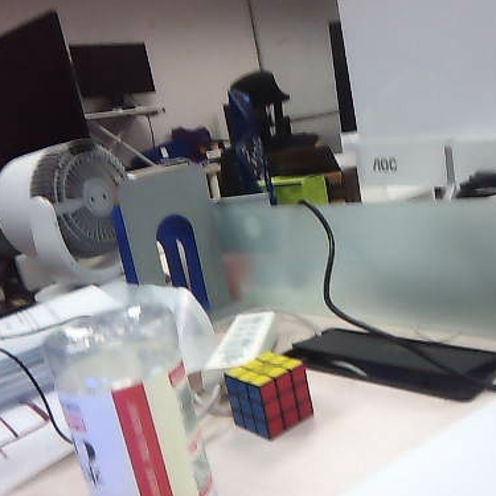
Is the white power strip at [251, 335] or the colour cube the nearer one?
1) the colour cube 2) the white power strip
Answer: 1
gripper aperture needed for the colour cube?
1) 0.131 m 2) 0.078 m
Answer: 2
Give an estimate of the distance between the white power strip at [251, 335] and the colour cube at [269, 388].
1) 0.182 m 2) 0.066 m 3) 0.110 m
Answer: 1
